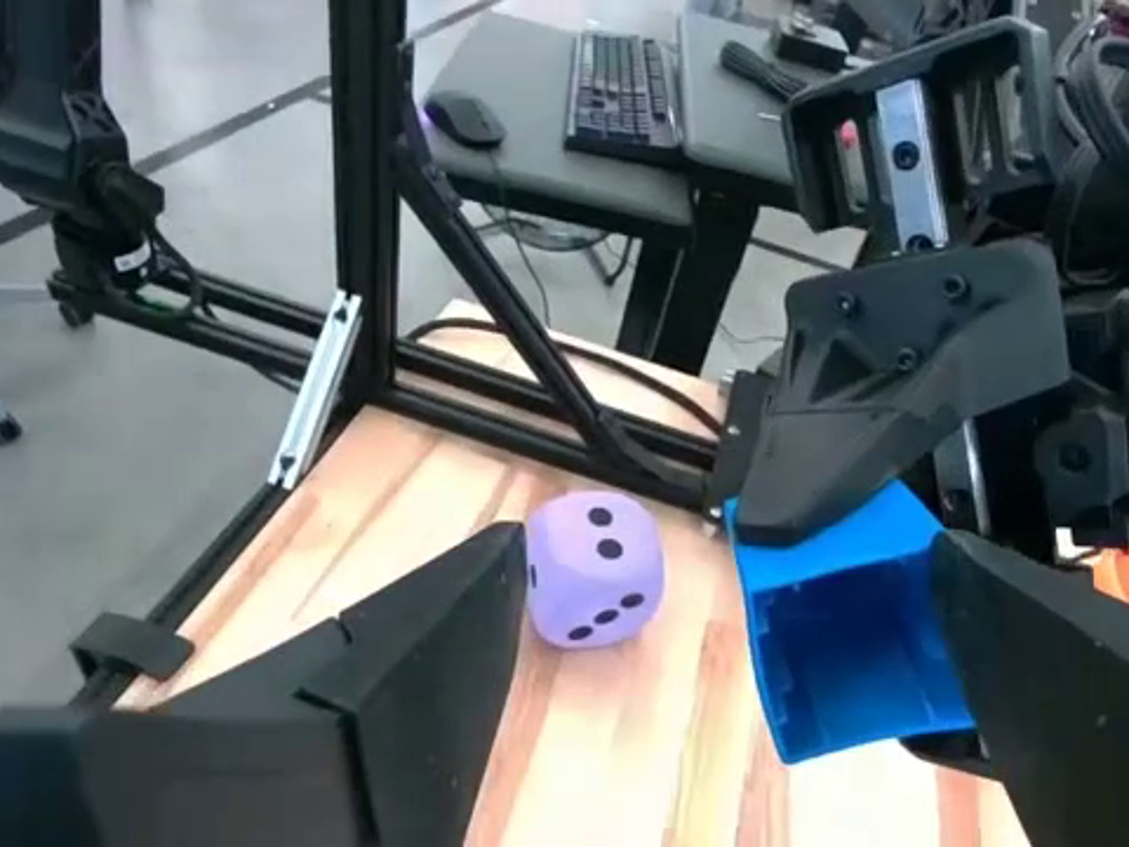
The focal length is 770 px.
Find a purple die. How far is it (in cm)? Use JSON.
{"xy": [591, 532], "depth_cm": 48.2}
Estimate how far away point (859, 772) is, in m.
0.495
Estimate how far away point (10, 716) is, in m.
0.035
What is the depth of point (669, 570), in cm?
57.6
